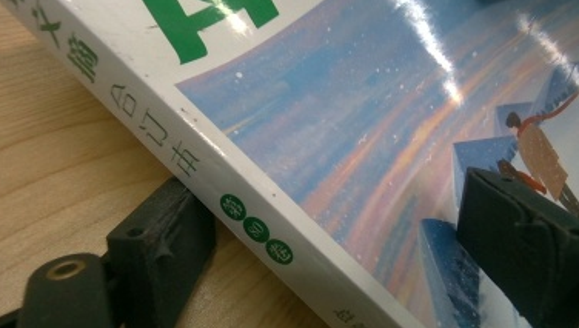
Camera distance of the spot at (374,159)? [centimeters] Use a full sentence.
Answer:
Measured from the camera, the spot at (374,159) is 9.5 cm away.
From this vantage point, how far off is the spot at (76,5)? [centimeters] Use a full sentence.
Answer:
The spot at (76,5) sits 6.6 cm from the camera.
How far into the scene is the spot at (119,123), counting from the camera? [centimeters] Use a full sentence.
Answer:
The spot at (119,123) has a depth from the camera of 11.4 cm.
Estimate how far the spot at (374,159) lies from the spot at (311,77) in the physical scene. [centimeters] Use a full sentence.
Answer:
The actual distance between the spot at (311,77) and the spot at (374,159) is close to 2.9 cm.
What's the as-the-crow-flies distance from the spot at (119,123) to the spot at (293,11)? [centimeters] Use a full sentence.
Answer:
The spot at (119,123) and the spot at (293,11) sit about 6.8 cm from each other.
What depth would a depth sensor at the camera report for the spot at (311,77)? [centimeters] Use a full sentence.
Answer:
The spot at (311,77) sits 9.6 cm from the camera.
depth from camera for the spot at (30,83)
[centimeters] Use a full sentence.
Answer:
From where the picture was taken, the spot at (30,83) is about 11.1 cm away.
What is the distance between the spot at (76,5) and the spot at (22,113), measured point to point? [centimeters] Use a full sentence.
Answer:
Between the spot at (76,5) and the spot at (22,113), the distance is 5.8 cm.
